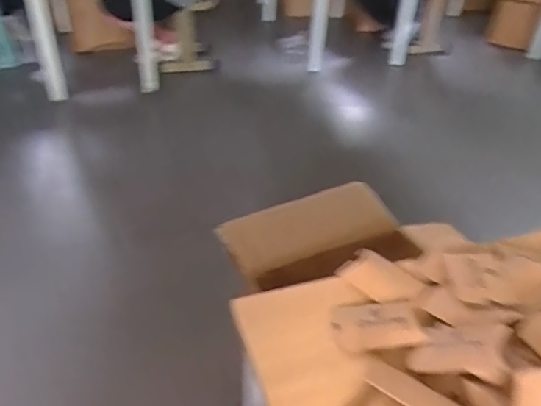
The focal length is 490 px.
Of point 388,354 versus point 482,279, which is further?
point 482,279

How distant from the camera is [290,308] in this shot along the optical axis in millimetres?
509

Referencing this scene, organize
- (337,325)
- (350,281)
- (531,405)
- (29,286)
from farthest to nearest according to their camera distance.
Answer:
(29,286) > (350,281) > (337,325) > (531,405)

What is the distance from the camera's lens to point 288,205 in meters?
1.21

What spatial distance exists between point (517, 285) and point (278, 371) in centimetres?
26.3

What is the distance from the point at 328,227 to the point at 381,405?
824mm

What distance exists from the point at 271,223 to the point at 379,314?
0.70 meters

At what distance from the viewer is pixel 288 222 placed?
1.20 m

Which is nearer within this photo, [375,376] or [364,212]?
[375,376]

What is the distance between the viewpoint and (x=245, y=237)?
116.9 cm

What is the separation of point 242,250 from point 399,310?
700mm

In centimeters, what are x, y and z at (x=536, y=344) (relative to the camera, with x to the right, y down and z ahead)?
(23.9, 12.8, 44.2)

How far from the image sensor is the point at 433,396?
0.42 metres

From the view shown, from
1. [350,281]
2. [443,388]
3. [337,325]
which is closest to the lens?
[443,388]

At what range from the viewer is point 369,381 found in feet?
1.43

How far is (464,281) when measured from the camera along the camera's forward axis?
51.3 cm

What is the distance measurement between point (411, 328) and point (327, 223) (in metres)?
0.75

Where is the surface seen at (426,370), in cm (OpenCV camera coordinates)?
(14.1, 15.1, 44.4)

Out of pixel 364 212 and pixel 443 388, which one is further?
pixel 364 212

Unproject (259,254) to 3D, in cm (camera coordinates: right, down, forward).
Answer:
(-2.6, 12.4, 119.2)

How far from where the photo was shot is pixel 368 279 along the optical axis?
547 mm

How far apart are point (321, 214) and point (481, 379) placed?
32.09 inches

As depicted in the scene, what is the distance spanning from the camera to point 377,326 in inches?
19.07
